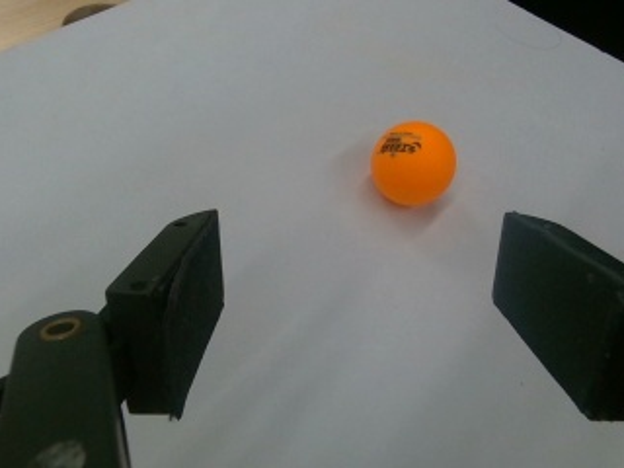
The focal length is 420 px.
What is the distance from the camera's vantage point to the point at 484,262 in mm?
205

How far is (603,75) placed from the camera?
0.980 feet

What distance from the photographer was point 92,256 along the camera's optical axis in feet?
0.59

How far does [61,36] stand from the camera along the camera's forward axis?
245mm

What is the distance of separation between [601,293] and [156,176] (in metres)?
0.19

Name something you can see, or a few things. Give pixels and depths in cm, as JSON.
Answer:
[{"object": "ball", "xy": [414, 160], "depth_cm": 18.7}]

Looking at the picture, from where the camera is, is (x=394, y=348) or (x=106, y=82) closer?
(x=394, y=348)

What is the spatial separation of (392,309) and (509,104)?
0.17 m

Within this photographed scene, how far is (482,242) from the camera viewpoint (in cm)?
21.1

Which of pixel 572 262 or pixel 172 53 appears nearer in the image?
pixel 572 262

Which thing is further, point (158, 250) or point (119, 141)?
point (119, 141)

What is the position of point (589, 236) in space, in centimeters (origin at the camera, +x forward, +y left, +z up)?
(22.2, -14.8, -0.2)

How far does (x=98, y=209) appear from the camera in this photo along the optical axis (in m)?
0.19

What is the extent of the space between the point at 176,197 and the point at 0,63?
13.2 cm

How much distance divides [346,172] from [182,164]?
0.08 meters

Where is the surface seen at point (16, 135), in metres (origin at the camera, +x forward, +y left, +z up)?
(0.206, 0.144, 0.048)

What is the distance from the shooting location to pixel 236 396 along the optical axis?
15.9 cm

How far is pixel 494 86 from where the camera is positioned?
0.28 metres
